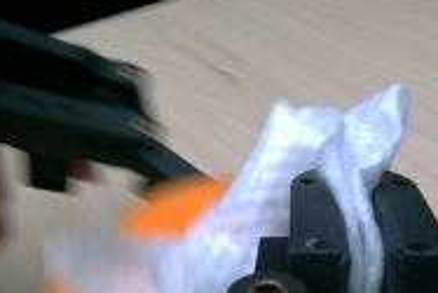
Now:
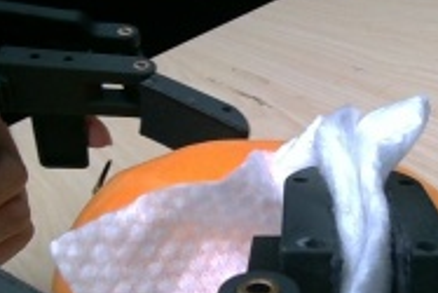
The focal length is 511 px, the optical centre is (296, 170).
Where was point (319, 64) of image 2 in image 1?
[296, 51]
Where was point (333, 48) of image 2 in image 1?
[310, 37]
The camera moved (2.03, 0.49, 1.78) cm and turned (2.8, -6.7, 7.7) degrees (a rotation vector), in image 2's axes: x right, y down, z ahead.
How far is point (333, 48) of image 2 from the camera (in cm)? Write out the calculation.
In image 1: (310, 37)
Lens distortion: small
Corrected for the turn = (310, 37) rotated by (-2.8, 6.7, -7.7) degrees = (353, 58)
Shift in x = 353 − 333 = 20 px
Pixels from centre = 353 − 296 = 57 px
Depth = (focal length × move right − pixels from centre × move ahead) ÷ shift = (511 × 2.03 − 57 × 1.78) ÷ 20 = (1037.33 − 101.46) ÷ 20 = 935.87 ÷ 20 = 46.8 cm
